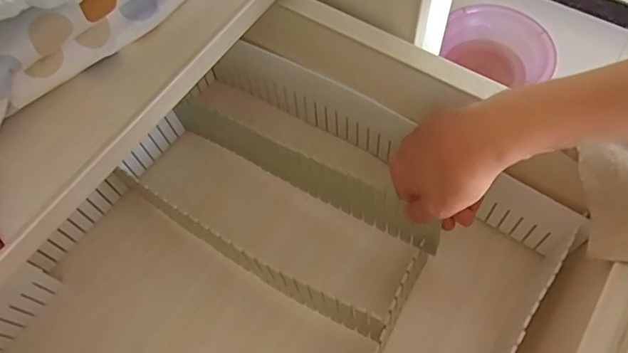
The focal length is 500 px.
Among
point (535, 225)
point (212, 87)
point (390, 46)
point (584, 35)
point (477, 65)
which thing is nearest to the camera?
point (390, 46)

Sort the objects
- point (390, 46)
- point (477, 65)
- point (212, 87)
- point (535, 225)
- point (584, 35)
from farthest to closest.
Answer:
point (584, 35)
point (477, 65)
point (212, 87)
point (535, 225)
point (390, 46)

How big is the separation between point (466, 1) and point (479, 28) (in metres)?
0.34

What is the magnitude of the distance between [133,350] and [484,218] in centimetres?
35.6

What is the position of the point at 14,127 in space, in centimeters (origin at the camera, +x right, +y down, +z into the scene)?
(-19.4, -3.2, 32.3)

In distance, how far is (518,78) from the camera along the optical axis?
151.9cm

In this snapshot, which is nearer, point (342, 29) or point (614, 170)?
point (614, 170)

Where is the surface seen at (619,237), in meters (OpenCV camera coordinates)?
(0.196, 0.039, 0.318)

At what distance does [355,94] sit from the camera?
1.517 ft

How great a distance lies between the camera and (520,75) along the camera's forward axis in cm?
151.5

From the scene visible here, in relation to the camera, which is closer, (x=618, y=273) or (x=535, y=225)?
(x=618, y=273)

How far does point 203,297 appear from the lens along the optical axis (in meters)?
0.47

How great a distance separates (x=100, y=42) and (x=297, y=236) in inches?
10.05

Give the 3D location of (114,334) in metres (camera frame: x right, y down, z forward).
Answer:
(-0.189, 0.149, 0.471)

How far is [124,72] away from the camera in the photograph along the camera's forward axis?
1.179 feet

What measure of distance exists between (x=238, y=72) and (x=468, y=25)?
1132 millimetres

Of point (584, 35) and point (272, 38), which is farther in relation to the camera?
point (584, 35)

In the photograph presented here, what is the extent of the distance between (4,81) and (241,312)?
279mm

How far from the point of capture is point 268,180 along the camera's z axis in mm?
514

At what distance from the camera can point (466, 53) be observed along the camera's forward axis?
152.4 cm

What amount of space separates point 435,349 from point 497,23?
1284 mm

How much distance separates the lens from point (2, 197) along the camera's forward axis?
1.004ft

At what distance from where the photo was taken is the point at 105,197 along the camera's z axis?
0.51 meters
